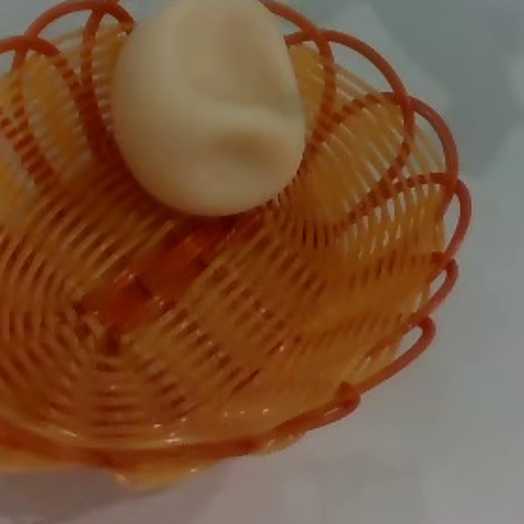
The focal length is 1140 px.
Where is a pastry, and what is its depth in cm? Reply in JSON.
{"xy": [207, 102], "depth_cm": 30.0}
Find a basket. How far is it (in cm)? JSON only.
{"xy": [79, 320], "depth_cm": 28.5}
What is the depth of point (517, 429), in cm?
32.9
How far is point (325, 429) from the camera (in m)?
0.304
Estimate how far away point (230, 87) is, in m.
0.307
